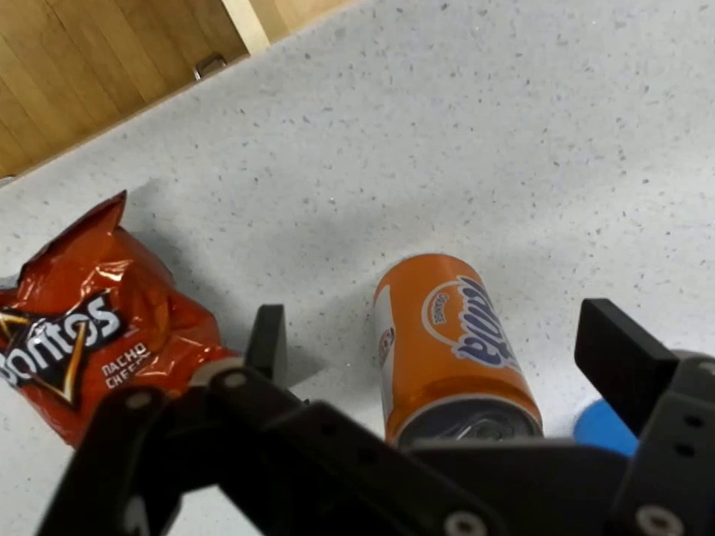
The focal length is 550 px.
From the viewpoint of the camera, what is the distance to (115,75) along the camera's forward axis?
3.456 ft

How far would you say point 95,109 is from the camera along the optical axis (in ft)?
3.561

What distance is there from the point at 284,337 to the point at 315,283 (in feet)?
0.447

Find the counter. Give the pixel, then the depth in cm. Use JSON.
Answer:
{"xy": [362, 141], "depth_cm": 24.5}

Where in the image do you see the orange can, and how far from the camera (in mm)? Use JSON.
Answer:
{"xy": [453, 345], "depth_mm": 212}

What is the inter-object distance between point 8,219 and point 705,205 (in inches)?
13.20

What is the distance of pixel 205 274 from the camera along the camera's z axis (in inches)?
10.82

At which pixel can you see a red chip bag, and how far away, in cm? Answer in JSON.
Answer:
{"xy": [97, 328], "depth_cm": 22.4}

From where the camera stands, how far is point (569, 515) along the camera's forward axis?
84 millimetres

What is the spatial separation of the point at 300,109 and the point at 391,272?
90 mm

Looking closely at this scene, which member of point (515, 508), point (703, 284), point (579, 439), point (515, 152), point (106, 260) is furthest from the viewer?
point (579, 439)

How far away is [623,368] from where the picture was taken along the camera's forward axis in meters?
0.140

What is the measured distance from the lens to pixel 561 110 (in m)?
0.244

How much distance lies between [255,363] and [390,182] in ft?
0.494

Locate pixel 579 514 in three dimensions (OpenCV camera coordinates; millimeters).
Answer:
(33, 37, 84)

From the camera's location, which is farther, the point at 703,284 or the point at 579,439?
the point at 579,439

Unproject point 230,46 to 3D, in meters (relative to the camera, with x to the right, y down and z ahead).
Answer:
(-0.243, -0.423, 1.030)

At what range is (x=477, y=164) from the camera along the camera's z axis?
0.255 metres

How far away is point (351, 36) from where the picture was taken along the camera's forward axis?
0.222 m

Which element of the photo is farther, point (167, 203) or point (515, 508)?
point (167, 203)
